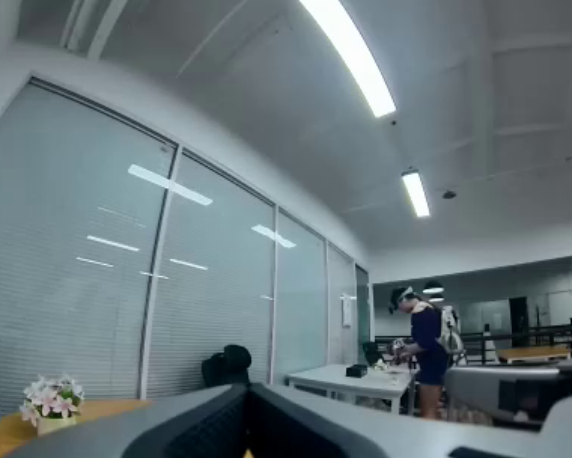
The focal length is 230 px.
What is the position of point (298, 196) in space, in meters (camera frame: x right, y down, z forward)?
(0.153, -0.384, 2.764)

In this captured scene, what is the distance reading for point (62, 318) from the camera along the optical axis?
0.665m

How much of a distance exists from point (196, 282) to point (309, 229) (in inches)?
66.70

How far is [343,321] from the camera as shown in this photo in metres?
3.088

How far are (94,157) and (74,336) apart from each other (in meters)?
0.960

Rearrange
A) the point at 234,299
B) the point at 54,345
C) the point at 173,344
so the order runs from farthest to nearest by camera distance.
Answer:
the point at 234,299 > the point at 173,344 > the point at 54,345

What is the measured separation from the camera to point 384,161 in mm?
3445

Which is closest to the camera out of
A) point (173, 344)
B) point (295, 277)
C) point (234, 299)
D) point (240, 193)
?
point (173, 344)

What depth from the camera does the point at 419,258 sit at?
14.937 ft

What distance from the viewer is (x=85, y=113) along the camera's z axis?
988 millimetres

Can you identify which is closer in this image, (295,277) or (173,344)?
(173,344)

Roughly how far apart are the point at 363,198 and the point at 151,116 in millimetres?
3671

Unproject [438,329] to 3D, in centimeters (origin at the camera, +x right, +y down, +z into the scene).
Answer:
(131.7, 76.8, 166.5)

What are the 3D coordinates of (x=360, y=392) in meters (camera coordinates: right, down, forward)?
(0.584, 1.132, 1.362)

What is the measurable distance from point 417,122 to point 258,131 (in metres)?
2.070

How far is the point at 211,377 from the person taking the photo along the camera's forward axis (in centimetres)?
100.0

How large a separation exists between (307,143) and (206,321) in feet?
8.370

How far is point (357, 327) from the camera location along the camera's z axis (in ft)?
11.561

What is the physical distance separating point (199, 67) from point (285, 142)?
128.9 cm

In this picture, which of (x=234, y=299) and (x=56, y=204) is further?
(x=234, y=299)

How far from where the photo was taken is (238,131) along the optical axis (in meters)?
2.120

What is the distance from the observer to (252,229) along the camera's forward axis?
6.275 ft

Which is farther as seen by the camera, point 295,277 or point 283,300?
point 295,277
